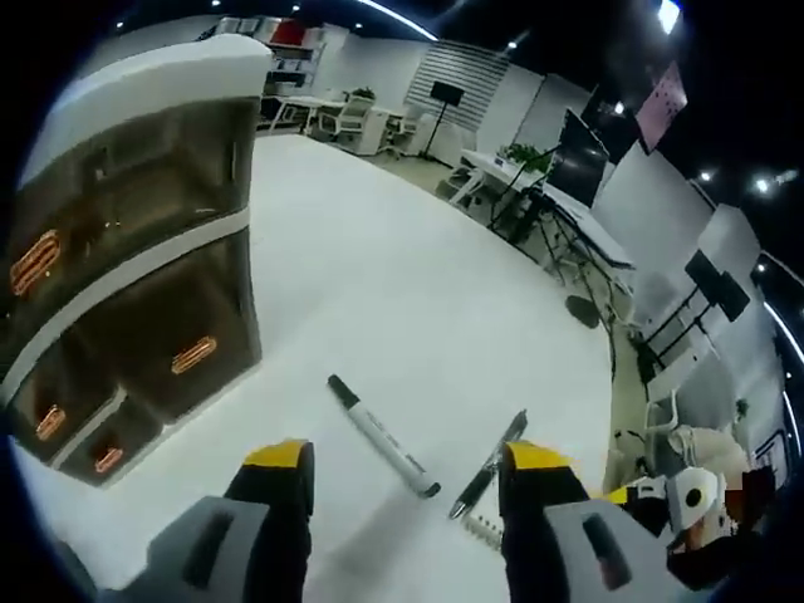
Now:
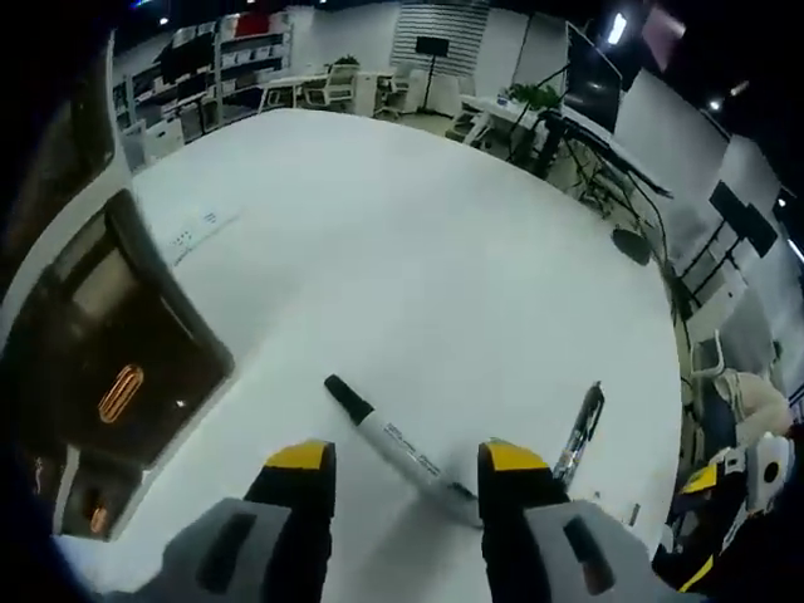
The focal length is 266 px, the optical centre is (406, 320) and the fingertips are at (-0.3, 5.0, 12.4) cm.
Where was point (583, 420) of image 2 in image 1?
[511, 435]
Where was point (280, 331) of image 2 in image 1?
[298, 337]
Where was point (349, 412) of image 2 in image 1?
[345, 402]
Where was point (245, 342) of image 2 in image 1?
[269, 341]
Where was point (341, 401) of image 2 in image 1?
[339, 394]
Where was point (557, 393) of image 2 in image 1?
[502, 417]
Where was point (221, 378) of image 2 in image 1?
[249, 366]
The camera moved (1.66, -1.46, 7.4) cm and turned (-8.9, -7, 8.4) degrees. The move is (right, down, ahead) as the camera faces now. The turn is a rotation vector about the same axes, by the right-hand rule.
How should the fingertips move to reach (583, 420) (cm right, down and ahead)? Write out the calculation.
Match in image 1: (511, 435)
Lens distortion: too large to triangulate
Estimated depth: about 15.5 cm
Right of the camera: about 13.1 cm
Down from the camera: about 7.4 cm
Offset = (right, down, depth) - fingertips = (13.1, 7.4, 15.5) - (-0.3, 5.0, 12.4) = (13.4, 2.4, 3.1) cm
Between the fingers? no
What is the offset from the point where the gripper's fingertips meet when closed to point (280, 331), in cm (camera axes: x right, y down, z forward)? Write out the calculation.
Match in image 1: (298, 337)
Lens distortion: small
Corrected for the turn = (298, 337) rotated by (8.9, 7, -8.4) degrees = (335, 308)
Parallax in x = 335 - 280 = 55 px
Pixels from centre = 335 - 406 = -71 px
Depth = (focal length * move right - pixels from centre * move ahead) / parallax = (266 * 1.66 - (-71) * 7.4) / 55 = (441.56 - (-525.4)) / 55 = 966.96 / 55 = 17.6 cm
Right of the camera: about -9.1 cm
Down from the camera: about 0.8 cm
Offset = (right, down, depth) - fingertips = (-9.1, 0.8, 17.6) - (-0.3, 5.0, 12.4) = (-8.8, -4.2, 5.2) cm
Between the fingers? no
